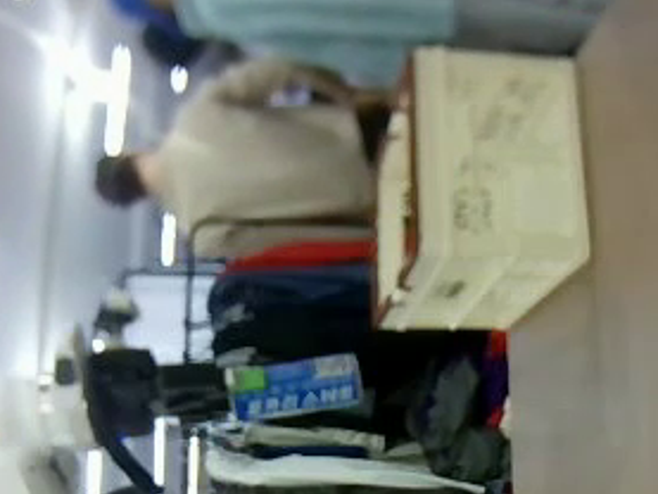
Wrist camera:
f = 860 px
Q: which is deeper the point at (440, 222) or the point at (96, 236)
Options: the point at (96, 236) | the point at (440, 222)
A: the point at (96, 236)
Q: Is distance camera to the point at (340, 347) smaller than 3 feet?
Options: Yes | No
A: No
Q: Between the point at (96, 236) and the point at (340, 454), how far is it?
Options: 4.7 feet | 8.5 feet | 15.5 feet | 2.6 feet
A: 8.5 feet
